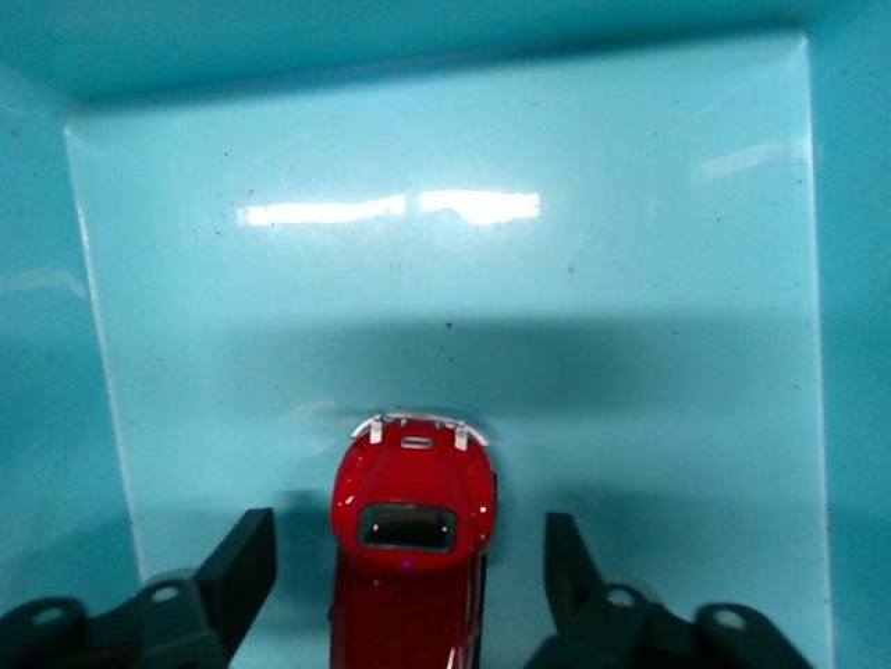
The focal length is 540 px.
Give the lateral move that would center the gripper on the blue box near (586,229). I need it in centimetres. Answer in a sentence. Compared with the fingertips, the blue box near (586,229) sits off to the side by 5.2 cm right.
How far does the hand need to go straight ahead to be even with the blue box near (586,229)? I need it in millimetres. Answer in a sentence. The approach depth from the fingertips to the blue box near (586,229) is about 5 mm.
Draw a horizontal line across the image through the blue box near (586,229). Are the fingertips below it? Yes.
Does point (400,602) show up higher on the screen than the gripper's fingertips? No.
